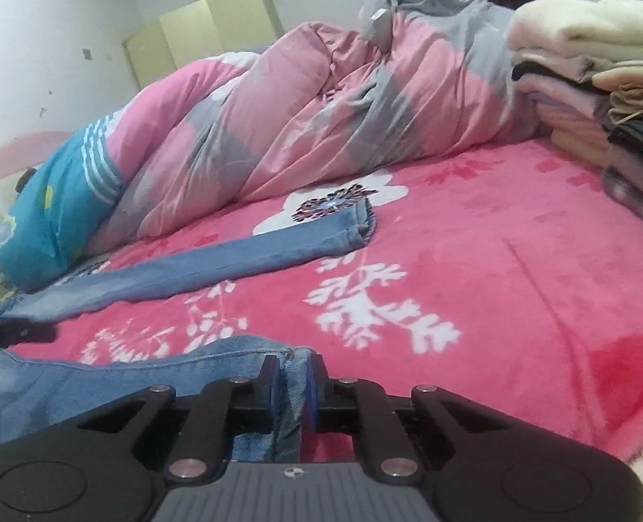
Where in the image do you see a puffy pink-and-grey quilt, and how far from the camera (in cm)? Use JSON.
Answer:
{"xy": [297, 105], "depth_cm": 68.8}

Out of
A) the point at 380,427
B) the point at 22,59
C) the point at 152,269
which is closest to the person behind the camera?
the point at 380,427

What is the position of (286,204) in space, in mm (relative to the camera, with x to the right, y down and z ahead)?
(-59, -98, 619)

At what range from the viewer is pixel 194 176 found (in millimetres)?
662

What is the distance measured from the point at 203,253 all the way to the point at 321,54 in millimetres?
535

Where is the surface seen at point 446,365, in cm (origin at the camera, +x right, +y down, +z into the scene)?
(6.5, 5.2, 17.3)

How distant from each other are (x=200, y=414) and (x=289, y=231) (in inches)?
14.90

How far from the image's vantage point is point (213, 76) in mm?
735

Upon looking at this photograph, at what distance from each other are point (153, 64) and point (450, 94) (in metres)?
2.308

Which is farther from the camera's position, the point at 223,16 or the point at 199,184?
the point at 223,16

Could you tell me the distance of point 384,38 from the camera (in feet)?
2.189

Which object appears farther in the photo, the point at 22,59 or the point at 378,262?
the point at 22,59

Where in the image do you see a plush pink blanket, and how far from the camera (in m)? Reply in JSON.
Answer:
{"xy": [491, 255], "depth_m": 0.250}

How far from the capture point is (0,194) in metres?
0.987

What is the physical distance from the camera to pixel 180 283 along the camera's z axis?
1.281 feet

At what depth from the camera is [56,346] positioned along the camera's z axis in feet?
1.134

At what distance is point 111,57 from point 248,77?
2.031 metres

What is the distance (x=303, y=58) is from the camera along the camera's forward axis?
0.701 m

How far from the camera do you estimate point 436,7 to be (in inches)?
26.13
